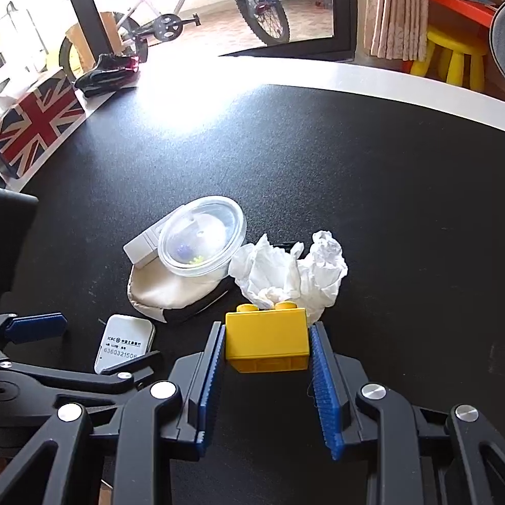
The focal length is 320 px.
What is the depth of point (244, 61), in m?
0.425
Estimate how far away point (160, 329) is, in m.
0.205
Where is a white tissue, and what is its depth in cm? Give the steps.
Position in the image: (270, 275)
Edge pixels: (237, 250), (339, 285)
Apparent span = √((339 - 237)² + (285 - 250)²) = 108 px
Physical span ≈ 6.3 cm
Distance = focal length × physical span / apparent span = 320 × 6.3 / 108 = 18.7 cm
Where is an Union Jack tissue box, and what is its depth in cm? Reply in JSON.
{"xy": [48, 110], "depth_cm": 36.3}
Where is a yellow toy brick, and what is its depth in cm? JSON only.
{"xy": [264, 342], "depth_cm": 11.4}
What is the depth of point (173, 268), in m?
0.185
